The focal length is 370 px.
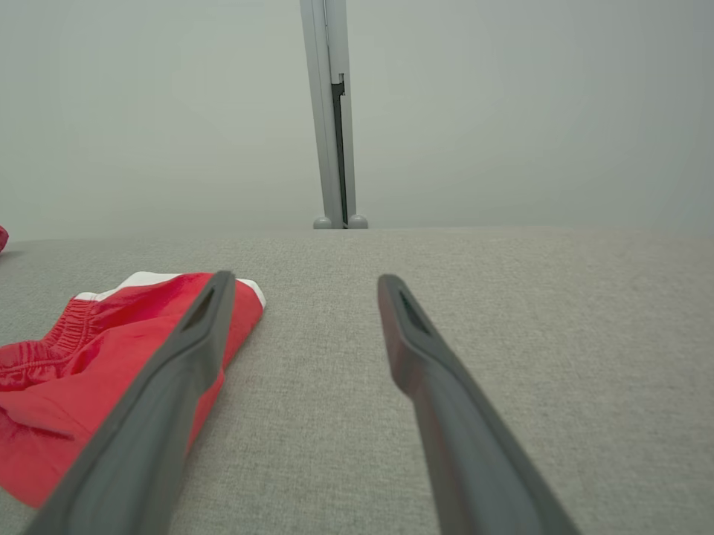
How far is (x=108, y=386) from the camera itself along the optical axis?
175 mm

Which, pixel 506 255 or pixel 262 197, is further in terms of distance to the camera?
pixel 262 197

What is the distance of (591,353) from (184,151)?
71.0cm

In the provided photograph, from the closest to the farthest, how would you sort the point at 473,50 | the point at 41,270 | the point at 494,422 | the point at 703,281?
the point at 494,422 < the point at 703,281 < the point at 41,270 < the point at 473,50

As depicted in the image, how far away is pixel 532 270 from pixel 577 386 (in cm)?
12.9

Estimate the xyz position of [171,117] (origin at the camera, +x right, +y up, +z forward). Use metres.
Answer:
(-0.349, 0.284, 0.641)

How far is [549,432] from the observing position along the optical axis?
20.9cm

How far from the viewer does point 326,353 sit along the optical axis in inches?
10.02

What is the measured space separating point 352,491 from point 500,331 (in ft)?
0.499

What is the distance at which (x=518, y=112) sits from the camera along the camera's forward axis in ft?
1.979

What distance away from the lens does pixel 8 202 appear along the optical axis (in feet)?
2.579

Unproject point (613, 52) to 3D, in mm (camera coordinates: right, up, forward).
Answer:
(365, 308, 545)

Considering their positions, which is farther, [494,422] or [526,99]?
[526,99]

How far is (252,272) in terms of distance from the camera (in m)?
0.353

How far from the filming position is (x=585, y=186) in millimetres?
657

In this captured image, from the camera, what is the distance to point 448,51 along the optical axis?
1.855ft

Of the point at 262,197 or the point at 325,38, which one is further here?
the point at 262,197

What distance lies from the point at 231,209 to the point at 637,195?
0.737m

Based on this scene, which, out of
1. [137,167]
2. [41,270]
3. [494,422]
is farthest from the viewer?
[137,167]

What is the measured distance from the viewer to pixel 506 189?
675mm

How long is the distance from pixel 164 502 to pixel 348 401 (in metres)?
0.172

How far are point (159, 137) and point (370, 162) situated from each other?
41.4cm

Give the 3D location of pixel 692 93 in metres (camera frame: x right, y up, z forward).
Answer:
(0.489, 0.255, 0.561)
